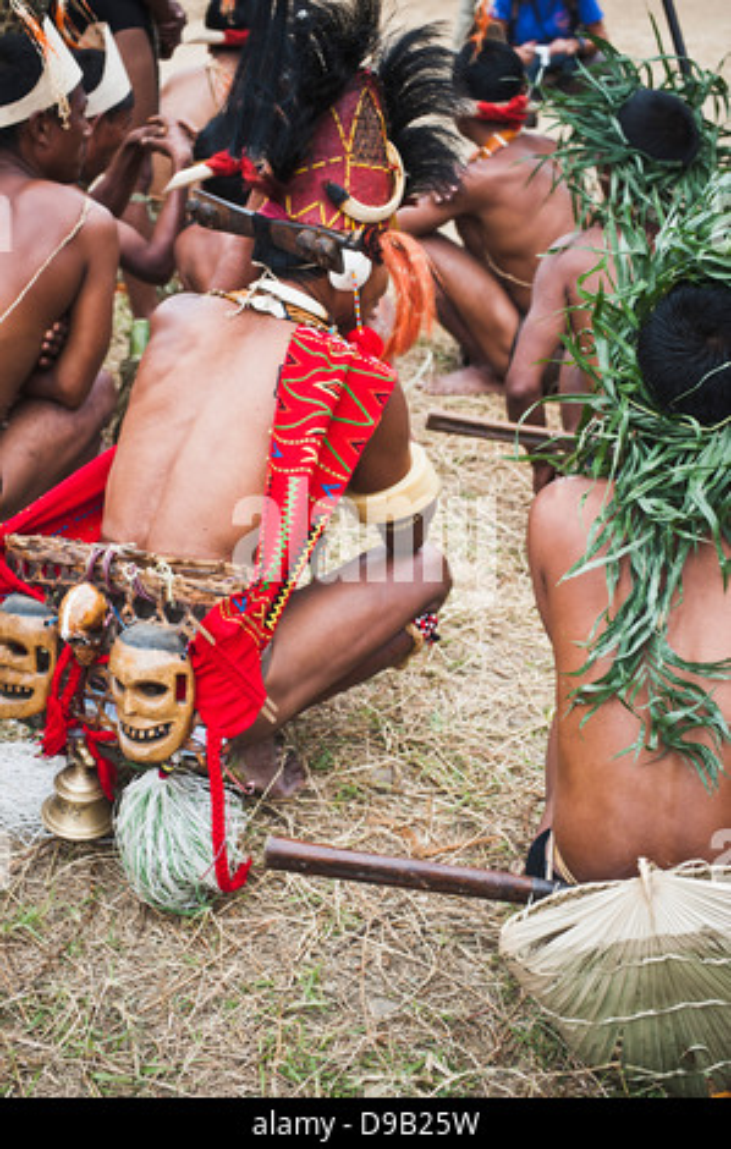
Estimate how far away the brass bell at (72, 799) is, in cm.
271.4
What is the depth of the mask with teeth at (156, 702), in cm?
233.6
